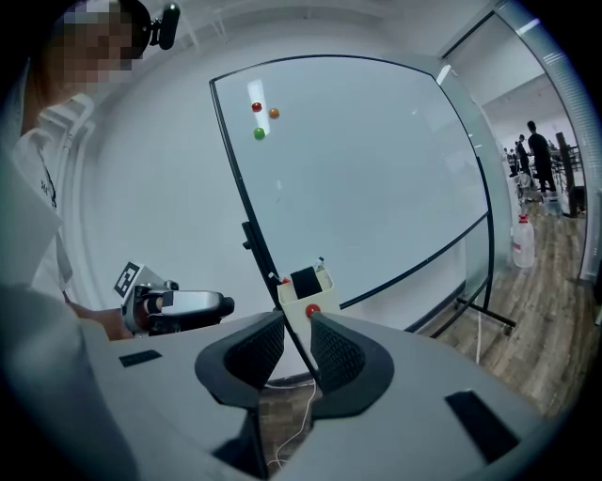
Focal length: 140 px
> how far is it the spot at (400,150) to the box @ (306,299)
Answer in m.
0.531 meters
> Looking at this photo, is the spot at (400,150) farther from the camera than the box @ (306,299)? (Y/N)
Y
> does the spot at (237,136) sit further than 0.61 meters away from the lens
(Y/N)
N
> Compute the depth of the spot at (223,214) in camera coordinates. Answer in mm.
352 millimeters
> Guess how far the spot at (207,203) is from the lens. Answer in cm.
34.6 centimeters
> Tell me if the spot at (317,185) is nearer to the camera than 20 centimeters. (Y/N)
N
